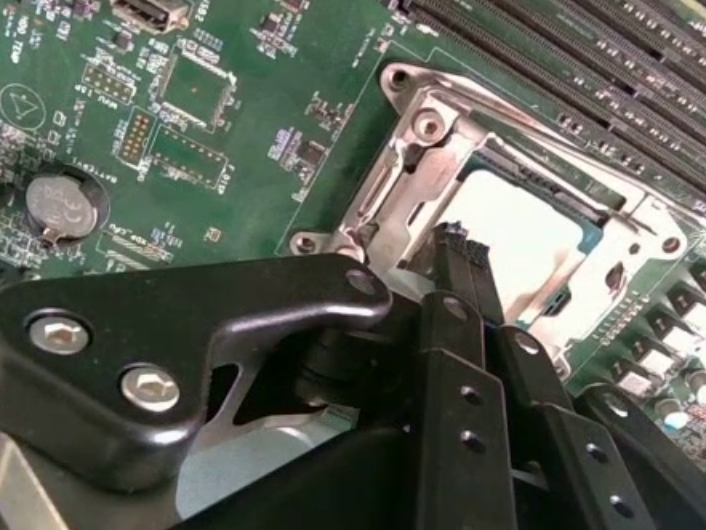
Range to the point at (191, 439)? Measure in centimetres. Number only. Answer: 7.3
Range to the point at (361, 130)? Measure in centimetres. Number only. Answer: 17.6
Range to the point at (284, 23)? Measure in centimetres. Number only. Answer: 16.4
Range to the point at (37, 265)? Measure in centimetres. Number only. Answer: 20.7
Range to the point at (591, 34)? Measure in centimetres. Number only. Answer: 15.5
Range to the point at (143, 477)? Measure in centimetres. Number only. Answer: 7.2
